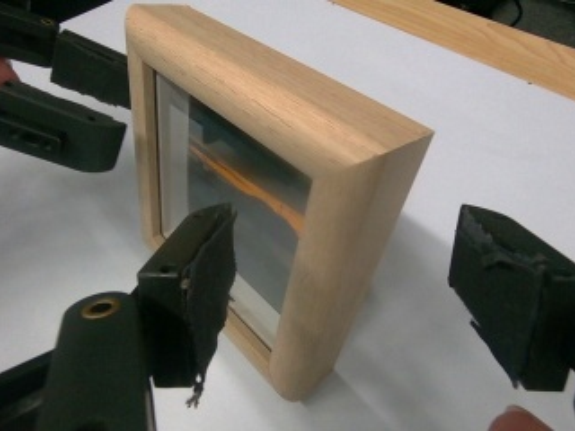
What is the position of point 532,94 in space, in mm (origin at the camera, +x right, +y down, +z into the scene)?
(175, -86, 268)

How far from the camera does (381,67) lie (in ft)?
1.007

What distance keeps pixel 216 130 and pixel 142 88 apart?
4.4 cm

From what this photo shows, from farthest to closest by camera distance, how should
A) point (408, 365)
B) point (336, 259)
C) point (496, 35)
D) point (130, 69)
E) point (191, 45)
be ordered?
point (496, 35)
point (408, 365)
point (130, 69)
point (191, 45)
point (336, 259)

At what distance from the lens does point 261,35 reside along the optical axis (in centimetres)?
35.7

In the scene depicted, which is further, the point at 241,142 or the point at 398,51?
the point at 398,51

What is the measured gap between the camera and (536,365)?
67 millimetres

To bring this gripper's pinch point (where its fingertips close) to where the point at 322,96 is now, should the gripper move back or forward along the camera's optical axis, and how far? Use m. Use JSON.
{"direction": "back", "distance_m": 0.020}

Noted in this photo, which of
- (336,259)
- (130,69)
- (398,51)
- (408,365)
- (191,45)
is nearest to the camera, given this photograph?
(336,259)

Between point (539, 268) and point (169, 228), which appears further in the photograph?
point (169, 228)

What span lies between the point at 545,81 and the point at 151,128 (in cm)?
30.8

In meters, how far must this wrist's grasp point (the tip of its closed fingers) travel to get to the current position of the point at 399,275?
0.100

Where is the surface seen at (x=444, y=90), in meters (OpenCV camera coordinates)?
(0.116, -0.092, 0.281)

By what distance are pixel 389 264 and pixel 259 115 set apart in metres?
0.136

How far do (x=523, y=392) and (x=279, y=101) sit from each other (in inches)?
6.30

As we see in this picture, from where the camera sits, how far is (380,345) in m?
0.179

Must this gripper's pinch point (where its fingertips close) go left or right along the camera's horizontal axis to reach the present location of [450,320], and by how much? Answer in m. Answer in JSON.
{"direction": "right", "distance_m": 0.063}

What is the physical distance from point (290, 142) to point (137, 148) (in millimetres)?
111

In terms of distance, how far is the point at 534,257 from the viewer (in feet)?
0.225

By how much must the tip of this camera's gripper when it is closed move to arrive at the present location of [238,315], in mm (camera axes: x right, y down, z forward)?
(-35, 36, 56)

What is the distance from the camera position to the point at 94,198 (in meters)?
0.258

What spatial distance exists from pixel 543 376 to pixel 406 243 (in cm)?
14.4

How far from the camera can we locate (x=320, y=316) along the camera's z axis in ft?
0.342

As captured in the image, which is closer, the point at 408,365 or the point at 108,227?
the point at 408,365

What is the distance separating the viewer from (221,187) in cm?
14.1

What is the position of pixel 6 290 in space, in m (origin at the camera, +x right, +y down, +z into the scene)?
(-0.156, 0.042, 0.223)

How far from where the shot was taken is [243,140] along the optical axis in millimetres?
114
